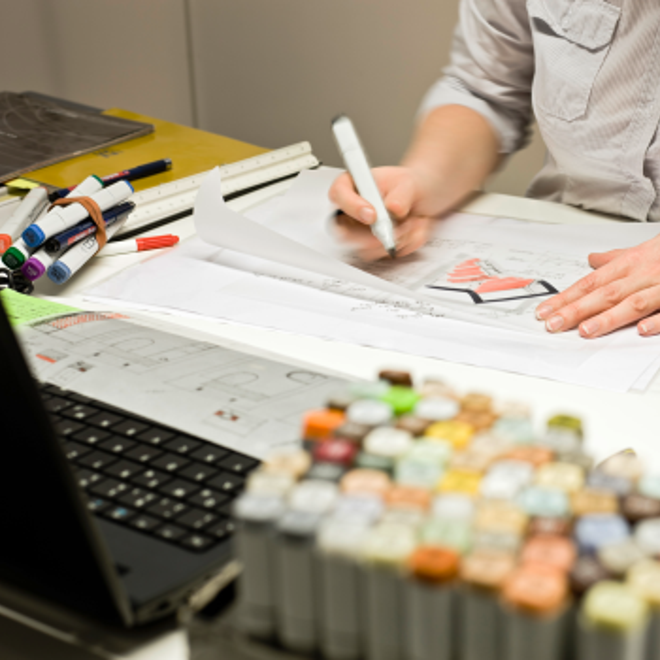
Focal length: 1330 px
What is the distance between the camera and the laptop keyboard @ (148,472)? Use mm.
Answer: 811 mm
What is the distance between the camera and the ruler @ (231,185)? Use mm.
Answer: 1324 mm
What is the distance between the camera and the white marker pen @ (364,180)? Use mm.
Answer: 1194 mm
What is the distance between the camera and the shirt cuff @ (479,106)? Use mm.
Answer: 1423 mm
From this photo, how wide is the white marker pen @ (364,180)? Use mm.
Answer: 17 mm
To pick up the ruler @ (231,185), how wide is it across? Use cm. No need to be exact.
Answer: 3 cm
